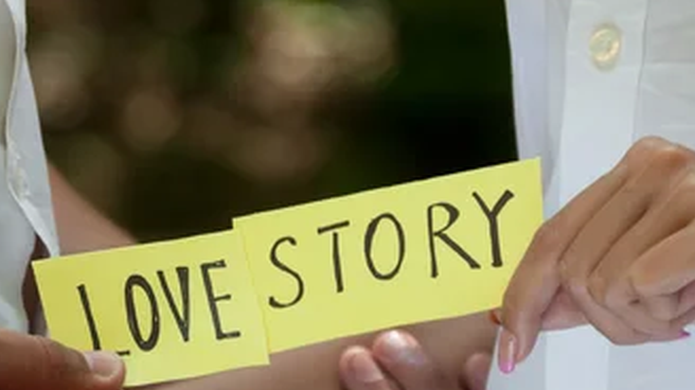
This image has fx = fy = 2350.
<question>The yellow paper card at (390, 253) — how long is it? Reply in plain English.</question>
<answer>8.7 cm end to end.</answer>
